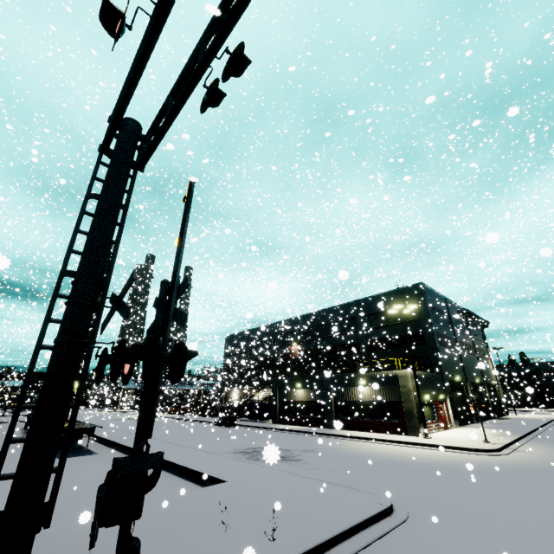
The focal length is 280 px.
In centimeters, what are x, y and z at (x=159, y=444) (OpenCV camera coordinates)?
(-791, 1129, 1867)

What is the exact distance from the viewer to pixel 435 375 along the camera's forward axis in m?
27.3

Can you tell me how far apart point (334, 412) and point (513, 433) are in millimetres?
14358

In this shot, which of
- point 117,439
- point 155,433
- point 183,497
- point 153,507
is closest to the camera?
point 153,507

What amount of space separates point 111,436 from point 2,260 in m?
27.2

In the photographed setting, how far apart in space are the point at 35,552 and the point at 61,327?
5008 millimetres

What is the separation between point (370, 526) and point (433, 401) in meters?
22.1

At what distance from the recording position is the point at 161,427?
32.4 metres

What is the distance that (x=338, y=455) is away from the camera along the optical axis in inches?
628

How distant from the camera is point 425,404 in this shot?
24.1 metres

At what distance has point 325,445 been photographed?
762 inches

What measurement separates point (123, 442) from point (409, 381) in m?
22.2

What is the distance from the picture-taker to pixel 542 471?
1233 cm

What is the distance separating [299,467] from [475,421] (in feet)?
93.5

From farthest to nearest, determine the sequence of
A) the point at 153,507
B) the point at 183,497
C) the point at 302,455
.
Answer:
the point at 302,455 > the point at 183,497 > the point at 153,507

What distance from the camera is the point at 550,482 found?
10742 millimetres

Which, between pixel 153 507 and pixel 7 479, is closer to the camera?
pixel 7 479

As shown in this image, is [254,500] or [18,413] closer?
[18,413]

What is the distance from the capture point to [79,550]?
225 inches

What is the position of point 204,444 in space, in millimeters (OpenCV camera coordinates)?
(-5272, 12217, 20203)

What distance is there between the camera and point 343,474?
1208 centimetres

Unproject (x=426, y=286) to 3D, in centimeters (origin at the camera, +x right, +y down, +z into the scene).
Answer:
(1801, 120, 3341)

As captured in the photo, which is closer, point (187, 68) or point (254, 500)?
point (187, 68)
